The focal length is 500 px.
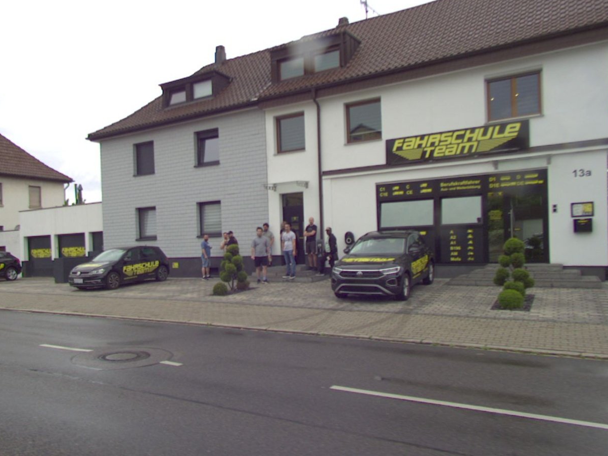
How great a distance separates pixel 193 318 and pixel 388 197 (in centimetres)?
842

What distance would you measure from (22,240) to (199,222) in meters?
12.4

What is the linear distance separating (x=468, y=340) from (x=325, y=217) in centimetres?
985

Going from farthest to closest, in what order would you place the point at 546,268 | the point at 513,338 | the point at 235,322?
the point at 546,268 > the point at 235,322 > the point at 513,338

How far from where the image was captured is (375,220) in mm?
17192

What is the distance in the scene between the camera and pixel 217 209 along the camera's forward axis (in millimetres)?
20302

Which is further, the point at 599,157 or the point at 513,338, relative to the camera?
the point at 599,157

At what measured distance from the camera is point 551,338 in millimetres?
8351

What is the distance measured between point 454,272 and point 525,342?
8087 millimetres

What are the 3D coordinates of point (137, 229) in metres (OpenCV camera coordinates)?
(-7.50, 0.06, 22.02)

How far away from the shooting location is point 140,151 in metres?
22.1

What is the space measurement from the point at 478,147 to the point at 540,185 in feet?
6.37

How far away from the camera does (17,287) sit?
65.2 ft

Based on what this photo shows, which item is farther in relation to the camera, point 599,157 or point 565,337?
point 599,157

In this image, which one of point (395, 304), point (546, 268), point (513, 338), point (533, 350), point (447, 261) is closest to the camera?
point (533, 350)

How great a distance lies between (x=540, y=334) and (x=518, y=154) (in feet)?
26.0

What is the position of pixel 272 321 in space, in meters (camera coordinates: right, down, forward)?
(-0.67, 1.88, 10.42)

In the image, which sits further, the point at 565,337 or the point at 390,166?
the point at 390,166

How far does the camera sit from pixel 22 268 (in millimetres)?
26029

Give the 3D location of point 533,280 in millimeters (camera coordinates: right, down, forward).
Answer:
(4878, 1121, 11669)

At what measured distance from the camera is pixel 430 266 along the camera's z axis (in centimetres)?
1460

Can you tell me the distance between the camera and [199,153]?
2072 cm

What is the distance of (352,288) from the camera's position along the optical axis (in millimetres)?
12181
